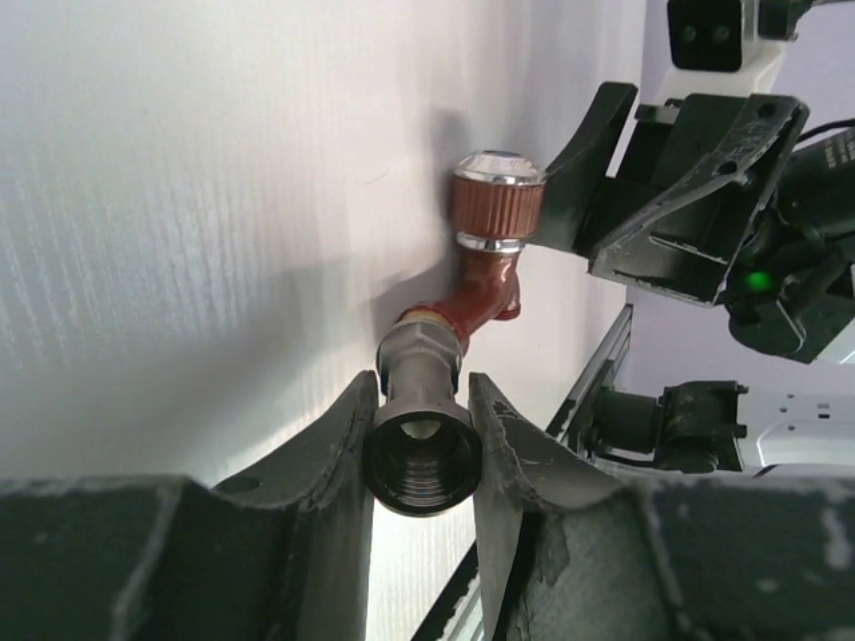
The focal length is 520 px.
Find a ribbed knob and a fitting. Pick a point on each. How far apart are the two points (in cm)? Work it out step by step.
Ribbed knob: pixel (497, 196), depth ≈ 20.8 cm
Fitting: pixel (422, 444), depth ≈ 12.2 cm
Gap in the image plane ≈ 8.4 cm
Depth gap = 20.8 - 12.2 = 8.6 cm
Straight-line distance = sqrt(gap in the image plane^2 + depth gap^2) = sqrt(8.4^2 + 8.6^2) = 12.0 cm
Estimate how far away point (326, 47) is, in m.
0.147
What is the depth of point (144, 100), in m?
0.102
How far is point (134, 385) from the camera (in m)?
0.106
